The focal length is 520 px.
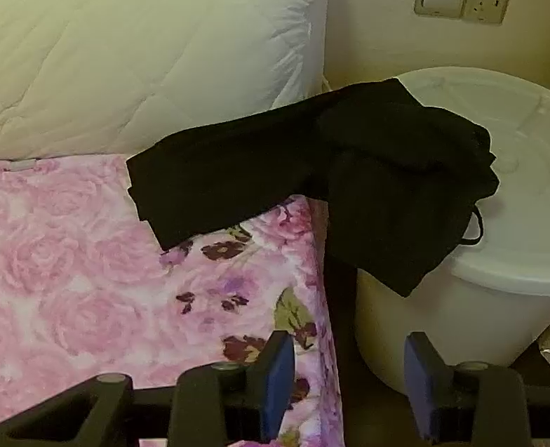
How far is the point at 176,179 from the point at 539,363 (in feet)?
2.928

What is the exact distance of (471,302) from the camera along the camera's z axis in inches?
26.86

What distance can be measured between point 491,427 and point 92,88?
2.391ft

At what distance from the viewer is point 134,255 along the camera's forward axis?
0.648 m

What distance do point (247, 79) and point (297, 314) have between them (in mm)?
334

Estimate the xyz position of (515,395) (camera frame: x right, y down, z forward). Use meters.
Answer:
(0.043, 0.032, 0.084)

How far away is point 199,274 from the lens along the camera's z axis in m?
0.626

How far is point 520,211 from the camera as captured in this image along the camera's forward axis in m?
0.664

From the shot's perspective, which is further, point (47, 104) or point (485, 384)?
point (47, 104)

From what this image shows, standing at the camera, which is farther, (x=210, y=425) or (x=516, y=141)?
(x=516, y=141)

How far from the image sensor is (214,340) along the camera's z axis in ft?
1.868

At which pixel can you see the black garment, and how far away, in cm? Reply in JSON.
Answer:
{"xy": [330, 169], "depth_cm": 71.5}

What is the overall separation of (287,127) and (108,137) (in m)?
0.268

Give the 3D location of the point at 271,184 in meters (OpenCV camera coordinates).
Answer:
(-0.005, -0.053, 0.701)

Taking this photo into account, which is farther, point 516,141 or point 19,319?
point 516,141

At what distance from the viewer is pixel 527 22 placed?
2.774 ft

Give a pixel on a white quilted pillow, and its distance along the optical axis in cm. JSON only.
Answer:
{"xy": [78, 64], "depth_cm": 68.6}

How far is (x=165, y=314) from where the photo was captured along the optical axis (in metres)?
0.594

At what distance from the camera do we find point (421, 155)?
651 millimetres
